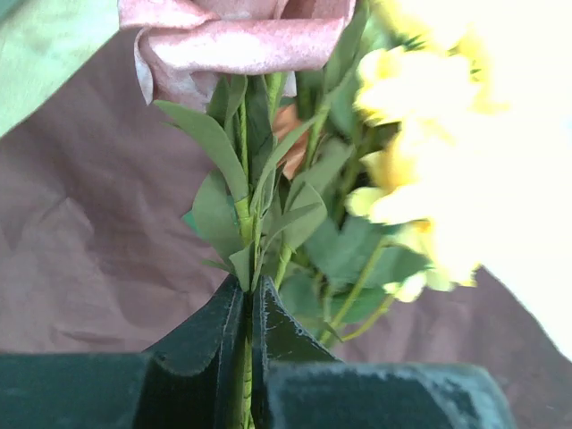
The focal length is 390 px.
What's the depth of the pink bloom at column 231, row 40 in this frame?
10.9 cm.
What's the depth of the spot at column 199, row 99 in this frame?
13.3 cm.
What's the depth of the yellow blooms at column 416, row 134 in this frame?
19.7 cm.
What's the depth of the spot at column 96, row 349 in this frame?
22.8 cm.
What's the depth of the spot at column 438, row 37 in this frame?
21.5 cm.
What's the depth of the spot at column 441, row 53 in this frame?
21.8 cm.
